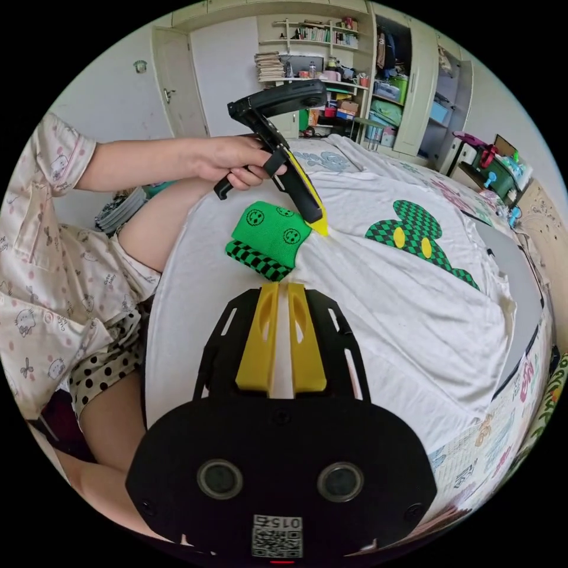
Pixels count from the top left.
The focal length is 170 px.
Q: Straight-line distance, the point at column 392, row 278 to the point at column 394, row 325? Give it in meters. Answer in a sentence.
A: The actual distance between the point at column 392, row 278 and the point at column 394, row 325 is close to 0.074 meters.
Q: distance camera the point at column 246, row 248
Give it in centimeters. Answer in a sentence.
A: The point at column 246, row 248 lies at roughly 23.9 centimeters from the camera.
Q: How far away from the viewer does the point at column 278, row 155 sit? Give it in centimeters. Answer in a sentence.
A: The range from the camera to the point at column 278, row 155 is 16.9 centimeters.
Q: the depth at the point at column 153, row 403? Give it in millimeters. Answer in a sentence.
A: The camera sees the point at column 153, row 403 at a depth of 150 millimeters.
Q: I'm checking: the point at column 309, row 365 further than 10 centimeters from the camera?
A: no
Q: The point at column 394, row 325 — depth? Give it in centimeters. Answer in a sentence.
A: The point at column 394, row 325 sits 19.2 centimeters from the camera.
